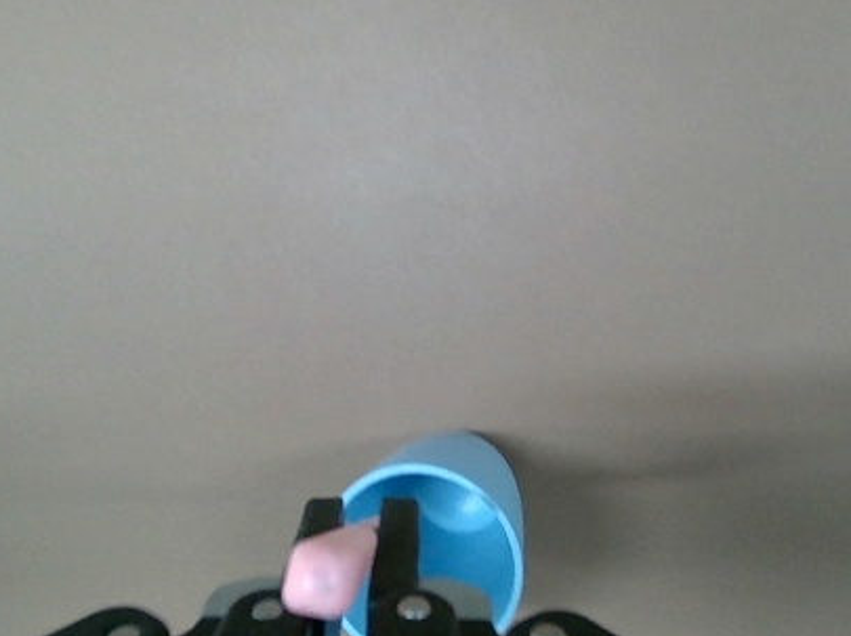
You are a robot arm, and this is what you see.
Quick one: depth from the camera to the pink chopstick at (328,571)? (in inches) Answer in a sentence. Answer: Looking through the camera, the pink chopstick at (328,571) is about 5.0 inches away.
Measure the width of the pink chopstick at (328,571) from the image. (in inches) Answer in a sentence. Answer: To fit around the pink chopstick at (328,571), the fingers should spread 0.5 inches.
